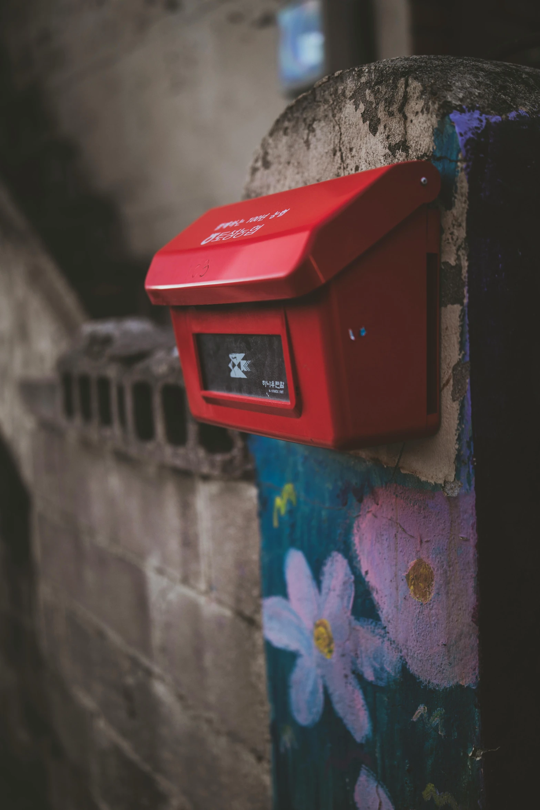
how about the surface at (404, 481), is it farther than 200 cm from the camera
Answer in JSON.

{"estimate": false}

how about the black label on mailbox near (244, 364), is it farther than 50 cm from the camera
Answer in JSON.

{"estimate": true}

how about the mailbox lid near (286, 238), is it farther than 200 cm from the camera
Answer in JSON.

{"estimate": false}

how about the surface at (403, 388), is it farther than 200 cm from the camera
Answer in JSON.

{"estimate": false}

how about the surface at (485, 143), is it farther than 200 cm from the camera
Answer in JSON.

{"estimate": false}

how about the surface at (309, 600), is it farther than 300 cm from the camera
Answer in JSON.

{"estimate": false}

